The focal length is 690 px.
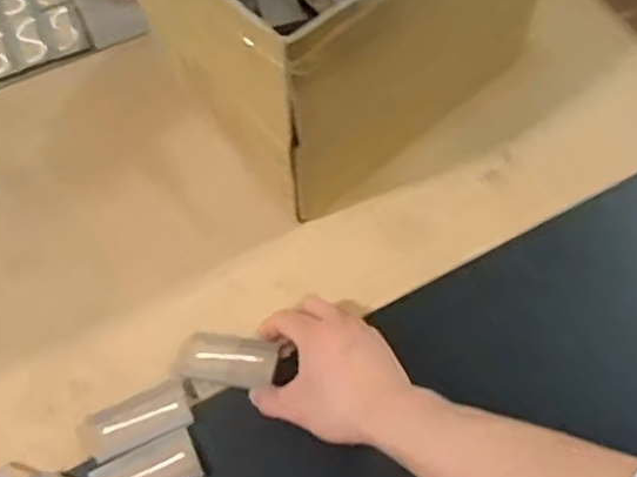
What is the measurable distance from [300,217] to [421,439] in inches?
10.24

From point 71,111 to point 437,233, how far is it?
0.390m

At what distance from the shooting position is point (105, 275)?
643 millimetres

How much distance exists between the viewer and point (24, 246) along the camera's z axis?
0.651 meters

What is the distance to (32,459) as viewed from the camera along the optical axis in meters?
0.564

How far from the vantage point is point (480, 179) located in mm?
670

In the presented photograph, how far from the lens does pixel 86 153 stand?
0.680 m

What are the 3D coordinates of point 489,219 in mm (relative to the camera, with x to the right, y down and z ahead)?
(156, -20, 649)

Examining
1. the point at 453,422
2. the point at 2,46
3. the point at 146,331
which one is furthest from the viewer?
the point at 2,46

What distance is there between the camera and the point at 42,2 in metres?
0.770

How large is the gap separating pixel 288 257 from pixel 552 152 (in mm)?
273

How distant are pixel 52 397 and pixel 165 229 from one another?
17.5 centimetres

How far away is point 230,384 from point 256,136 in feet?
0.777

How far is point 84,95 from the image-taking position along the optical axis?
2.299ft

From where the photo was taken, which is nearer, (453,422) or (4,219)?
(453,422)

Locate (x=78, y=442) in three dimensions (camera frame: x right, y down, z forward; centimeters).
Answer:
(-19.4, 16.1, 56.8)

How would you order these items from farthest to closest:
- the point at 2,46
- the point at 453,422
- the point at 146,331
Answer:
1. the point at 2,46
2. the point at 146,331
3. the point at 453,422

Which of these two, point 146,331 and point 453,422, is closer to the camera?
point 453,422

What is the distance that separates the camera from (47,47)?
29.15 inches

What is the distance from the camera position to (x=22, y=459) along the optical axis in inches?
22.22

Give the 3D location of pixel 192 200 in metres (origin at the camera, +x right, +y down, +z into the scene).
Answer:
(-0.123, -0.039, 0.665)

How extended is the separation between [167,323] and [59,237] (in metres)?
0.139
